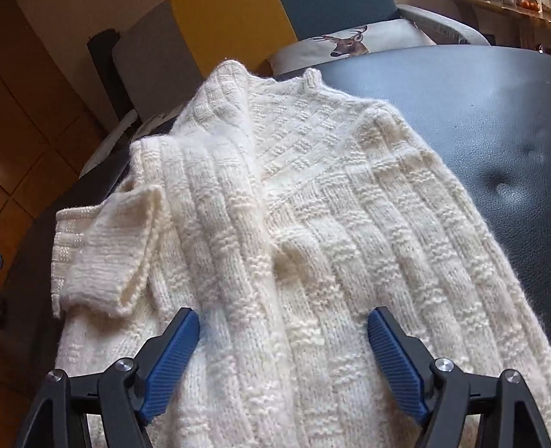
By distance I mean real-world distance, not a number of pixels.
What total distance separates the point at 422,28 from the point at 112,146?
1146 mm

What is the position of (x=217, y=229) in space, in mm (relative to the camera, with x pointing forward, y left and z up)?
(137, 30, -3)

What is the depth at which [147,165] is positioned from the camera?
16.8 cm

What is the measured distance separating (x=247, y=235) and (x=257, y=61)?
2.958 feet

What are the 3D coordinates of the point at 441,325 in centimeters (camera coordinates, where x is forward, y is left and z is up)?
(9.1, -7.0, -4.2)

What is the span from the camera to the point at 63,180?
108.1 centimetres

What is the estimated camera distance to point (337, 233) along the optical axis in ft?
0.455

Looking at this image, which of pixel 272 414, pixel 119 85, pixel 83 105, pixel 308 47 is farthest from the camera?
pixel 83 105

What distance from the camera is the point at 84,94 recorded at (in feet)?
3.853

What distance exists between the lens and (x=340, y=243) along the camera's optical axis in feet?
0.439

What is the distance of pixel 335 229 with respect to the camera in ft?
0.462

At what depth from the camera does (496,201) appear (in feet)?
0.419

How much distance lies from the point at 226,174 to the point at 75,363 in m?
0.152

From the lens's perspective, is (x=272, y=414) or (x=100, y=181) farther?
(x=100, y=181)

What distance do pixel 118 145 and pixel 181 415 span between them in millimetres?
1085

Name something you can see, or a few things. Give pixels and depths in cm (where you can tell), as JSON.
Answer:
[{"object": "black padded table", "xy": [547, 150]}, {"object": "cream knitted sweater", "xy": [330, 237], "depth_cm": 13.8}, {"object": "deer cushion", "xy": [343, 42], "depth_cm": 59.7}]

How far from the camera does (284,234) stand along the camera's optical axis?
0.486 feet

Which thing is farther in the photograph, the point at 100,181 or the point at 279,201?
the point at 100,181
